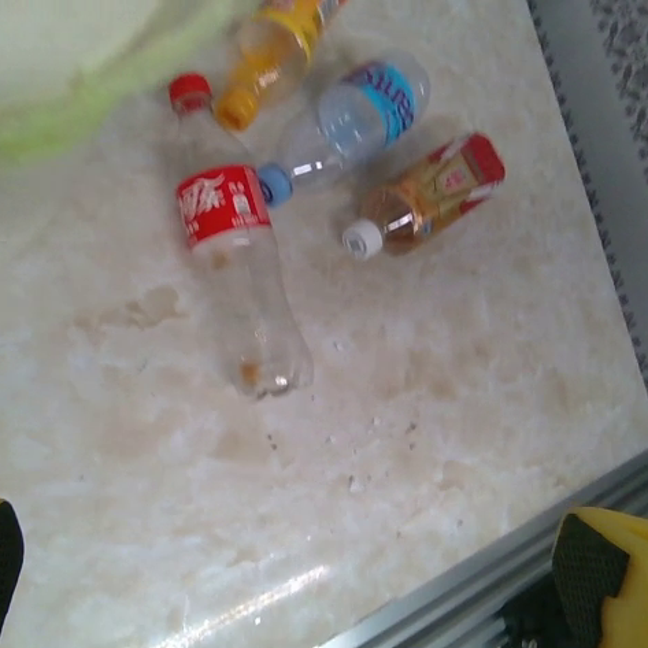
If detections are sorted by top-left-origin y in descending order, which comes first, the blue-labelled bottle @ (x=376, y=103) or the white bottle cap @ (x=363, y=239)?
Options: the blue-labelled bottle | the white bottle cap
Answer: the white bottle cap
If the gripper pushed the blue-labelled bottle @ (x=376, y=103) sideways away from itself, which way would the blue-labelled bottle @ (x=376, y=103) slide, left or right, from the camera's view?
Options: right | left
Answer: right
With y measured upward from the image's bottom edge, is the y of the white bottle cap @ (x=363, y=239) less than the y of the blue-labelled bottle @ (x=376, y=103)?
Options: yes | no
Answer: yes
